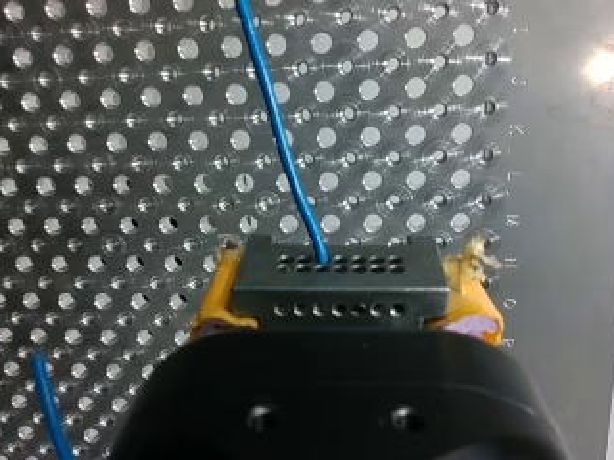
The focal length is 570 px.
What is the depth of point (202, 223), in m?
0.281
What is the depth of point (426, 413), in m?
0.073
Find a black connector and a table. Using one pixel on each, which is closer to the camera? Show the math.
Black connector: pixel (336, 275), depth ≈ 12.0 cm
Table: pixel (77, 144), depth ≈ 27.9 cm
Depths: 12.0 < 27.9
Answer: black connector
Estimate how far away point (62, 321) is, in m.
0.304
